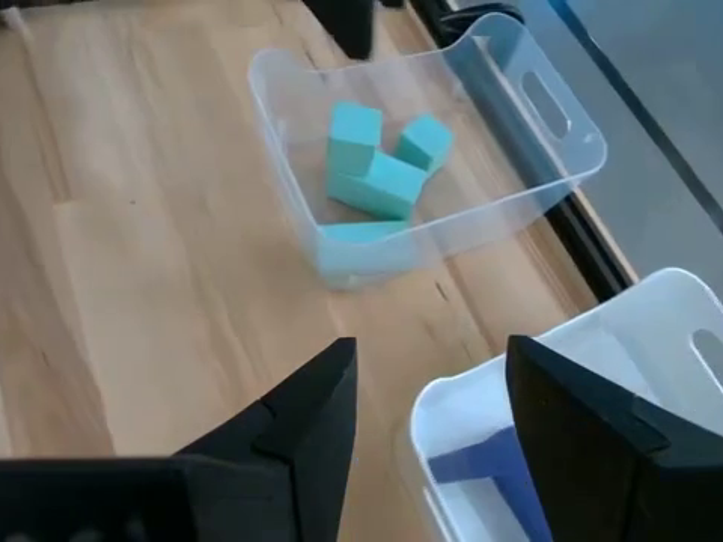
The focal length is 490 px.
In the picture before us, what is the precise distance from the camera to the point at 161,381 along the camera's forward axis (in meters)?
0.28

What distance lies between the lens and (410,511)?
0.27 meters

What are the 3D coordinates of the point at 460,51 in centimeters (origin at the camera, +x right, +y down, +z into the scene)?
(8.4, -18.7, 41.1)

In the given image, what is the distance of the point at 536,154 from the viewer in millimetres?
376

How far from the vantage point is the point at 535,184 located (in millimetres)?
381

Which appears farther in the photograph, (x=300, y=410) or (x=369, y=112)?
(x=369, y=112)

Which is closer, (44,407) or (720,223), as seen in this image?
(44,407)

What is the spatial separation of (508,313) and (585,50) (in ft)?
6.36

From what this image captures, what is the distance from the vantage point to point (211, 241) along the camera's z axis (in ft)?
1.05

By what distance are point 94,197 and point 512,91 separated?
315 millimetres

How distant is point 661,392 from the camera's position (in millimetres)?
311

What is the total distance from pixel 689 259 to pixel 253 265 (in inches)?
64.37

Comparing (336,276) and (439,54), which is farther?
(439,54)

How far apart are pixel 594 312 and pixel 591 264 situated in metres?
0.07

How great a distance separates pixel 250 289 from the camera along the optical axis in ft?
1.02

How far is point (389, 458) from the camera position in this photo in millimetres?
281

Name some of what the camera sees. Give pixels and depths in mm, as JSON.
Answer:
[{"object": "bluish-purple block", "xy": [493, 461], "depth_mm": 275}]

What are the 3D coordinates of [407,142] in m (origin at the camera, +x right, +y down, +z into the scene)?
(0.032, -0.090, 0.340)
